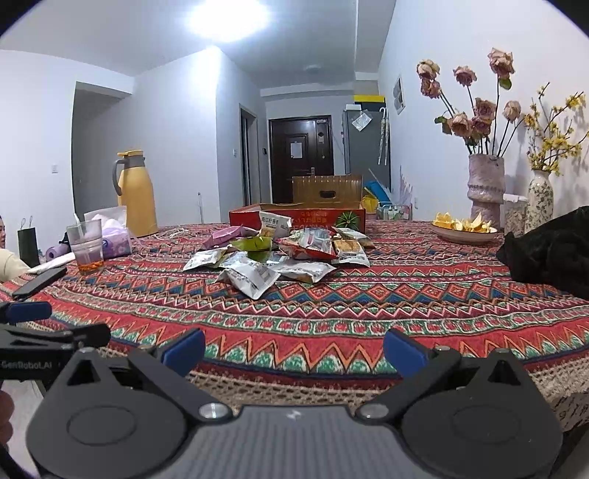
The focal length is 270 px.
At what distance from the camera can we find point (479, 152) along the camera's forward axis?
25.72 inches

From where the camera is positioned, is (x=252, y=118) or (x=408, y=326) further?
(x=252, y=118)

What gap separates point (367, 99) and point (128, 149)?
128.67 inches

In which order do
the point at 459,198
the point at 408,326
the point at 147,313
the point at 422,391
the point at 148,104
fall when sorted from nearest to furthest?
the point at 422,391 < the point at 408,326 < the point at 147,313 < the point at 459,198 < the point at 148,104

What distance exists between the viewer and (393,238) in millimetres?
616

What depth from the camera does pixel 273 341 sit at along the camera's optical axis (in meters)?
0.234

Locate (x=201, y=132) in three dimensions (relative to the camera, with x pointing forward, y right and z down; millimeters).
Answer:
(2821, -1110, -1566)

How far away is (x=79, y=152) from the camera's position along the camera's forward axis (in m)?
3.123

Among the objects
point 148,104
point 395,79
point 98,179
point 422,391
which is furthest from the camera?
point 98,179

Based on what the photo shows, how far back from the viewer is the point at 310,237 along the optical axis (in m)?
0.427

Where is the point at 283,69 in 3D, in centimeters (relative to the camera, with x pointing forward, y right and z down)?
(348.9, -20.2, -306.8)

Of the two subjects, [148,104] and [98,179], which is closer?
[148,104]

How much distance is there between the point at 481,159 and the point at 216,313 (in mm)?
816

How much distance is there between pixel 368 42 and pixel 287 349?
11.276 feet

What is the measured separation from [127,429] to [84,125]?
16.445 ft

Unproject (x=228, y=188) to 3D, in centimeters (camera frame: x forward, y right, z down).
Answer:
(332.2, -86.2, -98.4)

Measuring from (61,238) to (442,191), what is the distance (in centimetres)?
338.7

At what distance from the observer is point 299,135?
15.503 feet

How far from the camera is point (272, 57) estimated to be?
3.025 meters

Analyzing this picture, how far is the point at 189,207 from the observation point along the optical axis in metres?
3.120

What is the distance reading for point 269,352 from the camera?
21.7cm

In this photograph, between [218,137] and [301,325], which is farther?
[218,137]

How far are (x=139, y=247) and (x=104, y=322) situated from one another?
1.571ft
